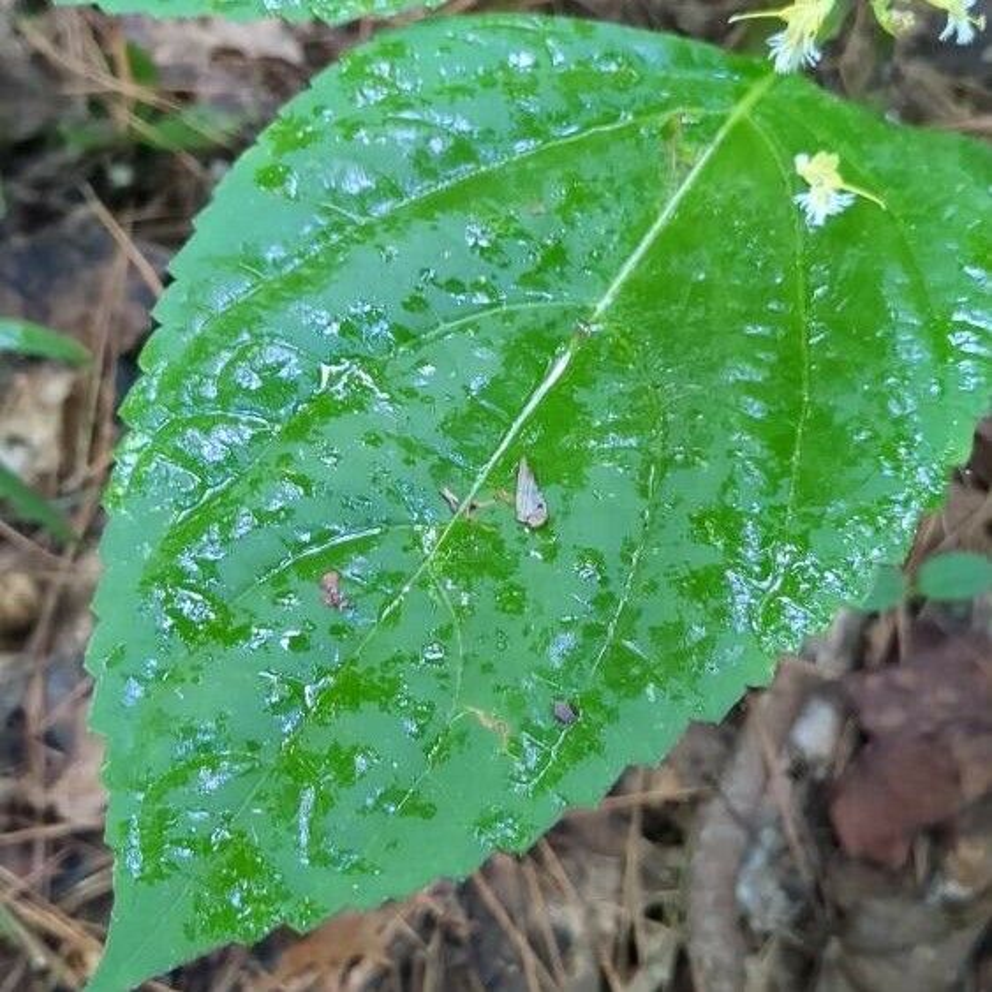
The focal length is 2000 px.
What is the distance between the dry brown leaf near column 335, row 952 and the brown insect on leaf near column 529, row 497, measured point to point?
About 115 millimeters.
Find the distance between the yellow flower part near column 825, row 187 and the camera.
Roughly 261 millimeters.
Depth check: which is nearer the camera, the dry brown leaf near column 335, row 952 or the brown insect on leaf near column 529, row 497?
It's the brown insect on leaf.
